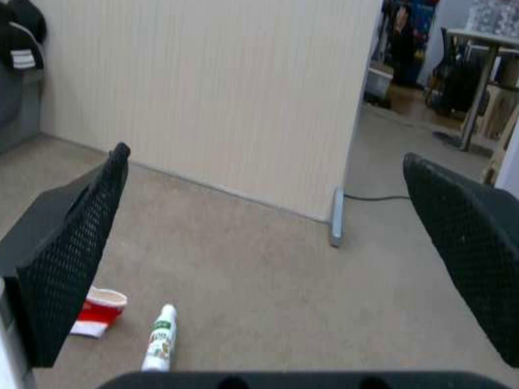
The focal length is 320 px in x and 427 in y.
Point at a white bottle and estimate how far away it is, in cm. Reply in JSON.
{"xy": [160, 351], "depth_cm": 57.7}
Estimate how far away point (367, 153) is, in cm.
208.0
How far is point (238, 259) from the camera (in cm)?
92.2
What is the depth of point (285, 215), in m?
1.20
